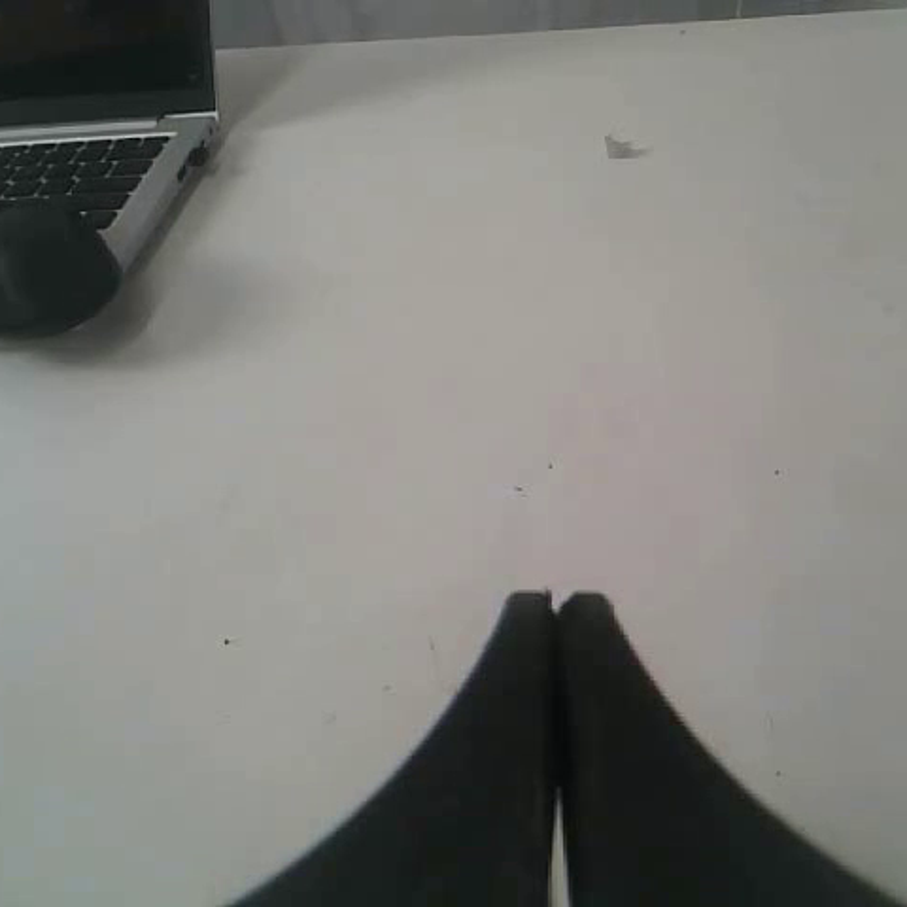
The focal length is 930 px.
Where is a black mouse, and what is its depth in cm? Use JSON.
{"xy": [38, 273], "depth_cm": 36.3}
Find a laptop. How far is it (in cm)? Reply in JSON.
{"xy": [80, 102], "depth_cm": 53.4}
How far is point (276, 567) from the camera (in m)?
0.299
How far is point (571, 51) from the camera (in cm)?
65.7
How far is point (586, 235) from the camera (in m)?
0.456
